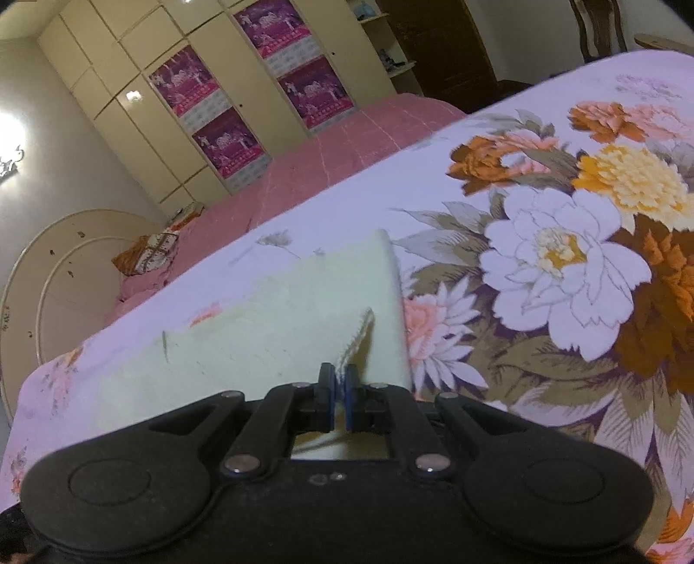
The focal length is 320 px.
- Now find how far the surface at (137,86) is from the cloth near (269,329). Use a full sentence.
- distance from the cloth near (269,329) to the surface at (137,86) is roughly 254 cm
- From the surface at (238,372), how far is the surface at (392,202)? Use a full sentence.
- The vector from the surface at (238,372) to the surface at (392,202) has a length of 20 cm.
- Can you tell how far the cloth near (269,329) is from the camera? Use a full sentence.
- From the lens, the cloth near (269,329) is about 23 cm away.
